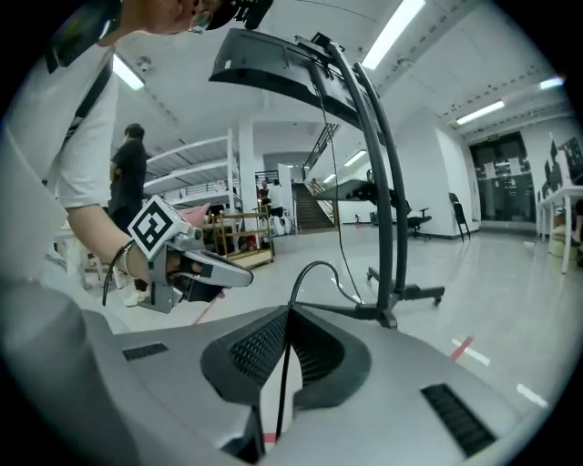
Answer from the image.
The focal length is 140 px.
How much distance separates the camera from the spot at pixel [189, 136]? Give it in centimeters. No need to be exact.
218

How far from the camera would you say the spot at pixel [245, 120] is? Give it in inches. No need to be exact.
80

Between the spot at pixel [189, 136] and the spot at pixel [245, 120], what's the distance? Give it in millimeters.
1377

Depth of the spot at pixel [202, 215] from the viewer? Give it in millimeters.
1443

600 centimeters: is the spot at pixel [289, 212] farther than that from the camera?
no

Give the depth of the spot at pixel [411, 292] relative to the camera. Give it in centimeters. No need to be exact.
53

